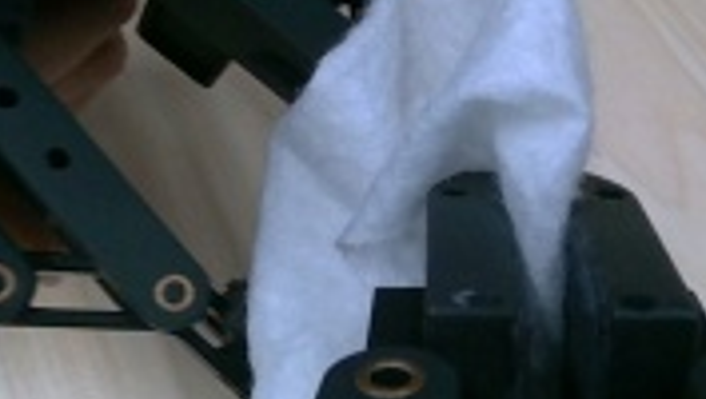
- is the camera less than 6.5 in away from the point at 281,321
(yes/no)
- Yes.
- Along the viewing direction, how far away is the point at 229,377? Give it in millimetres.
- 134 mm.
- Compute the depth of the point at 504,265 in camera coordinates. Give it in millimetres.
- 78 mm.
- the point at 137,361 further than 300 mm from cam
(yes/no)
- No.
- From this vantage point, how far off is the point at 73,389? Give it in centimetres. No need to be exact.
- 19 cm.
